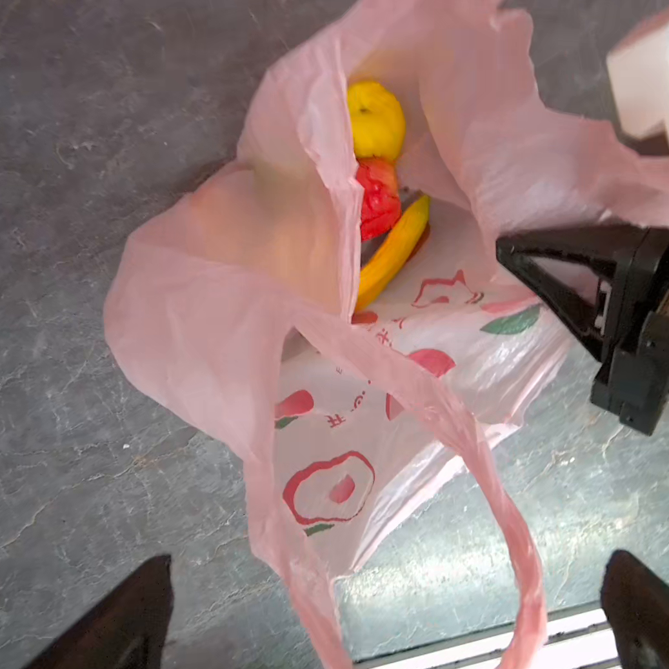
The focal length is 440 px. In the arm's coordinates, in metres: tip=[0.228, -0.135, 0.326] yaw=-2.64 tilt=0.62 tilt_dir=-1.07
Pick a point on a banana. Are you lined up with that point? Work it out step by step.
Banana: pixel (393, 251)
Where the gripper would land, going straight down: (382, 445)
Gap right in the image ≈ 0.011 m
Gap up in the image ≈ 0.159 m
Image right, in the arm's axes = (cos(yaw), sin(yaw)) = (cos(-2.64), sin(-2.64)) = (-0.877, -0.481)
Image up, in the arm's axes = (-sin(yaw), cos(yaw)) = (0.481, -0.877)
Move = gap right * image right + gap up * image up = 0.011 * (-0.877, -0.481) + 0.159 * (0.481, -0.877) = (0.067, -0.145) m
New position = tip + move = (0.228, -0.135) + (0.067, -0.145) = (0.295, -0.280) m
Distance to move = sqrt(0.067^2 + (-0.145)^2) = 0.160 m
Lined up (within 0.02 m)? 0.160 >= 0.02, so no
